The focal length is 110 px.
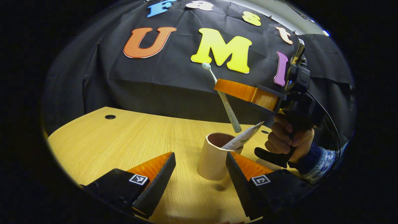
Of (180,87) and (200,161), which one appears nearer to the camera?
(200,161)

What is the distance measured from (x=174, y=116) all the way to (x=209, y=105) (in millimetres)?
200

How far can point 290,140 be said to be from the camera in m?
0.122

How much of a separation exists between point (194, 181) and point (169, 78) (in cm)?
49.1

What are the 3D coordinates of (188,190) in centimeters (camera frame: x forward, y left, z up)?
(14.0, 2.0, -15.7)

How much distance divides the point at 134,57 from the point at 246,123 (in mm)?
815

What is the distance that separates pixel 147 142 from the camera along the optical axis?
268 millimetres

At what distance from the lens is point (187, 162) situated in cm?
22.3

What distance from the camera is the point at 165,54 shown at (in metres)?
0.464

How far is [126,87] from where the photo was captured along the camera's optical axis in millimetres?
456

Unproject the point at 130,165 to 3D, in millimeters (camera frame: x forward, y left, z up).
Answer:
(158, 142, -125)

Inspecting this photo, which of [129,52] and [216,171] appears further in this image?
[129,52]

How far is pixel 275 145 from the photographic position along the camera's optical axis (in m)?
0.140

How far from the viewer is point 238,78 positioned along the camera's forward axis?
0.541 meters

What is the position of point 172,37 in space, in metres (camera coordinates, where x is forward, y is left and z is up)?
(0.448, 0.159, 0.482)

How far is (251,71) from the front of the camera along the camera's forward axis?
1.769 ft

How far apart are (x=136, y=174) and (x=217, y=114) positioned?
1.818ft

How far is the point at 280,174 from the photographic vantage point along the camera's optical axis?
5.7 cm

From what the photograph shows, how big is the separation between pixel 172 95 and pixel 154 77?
14.5cm

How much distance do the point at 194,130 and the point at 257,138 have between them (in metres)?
0.312

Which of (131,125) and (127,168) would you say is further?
(131,125)

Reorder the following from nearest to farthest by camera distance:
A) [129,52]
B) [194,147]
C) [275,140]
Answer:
1. [275,140]
2. [194,147]
3. [129,52]

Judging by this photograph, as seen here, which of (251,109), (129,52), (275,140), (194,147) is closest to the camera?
(275,140)
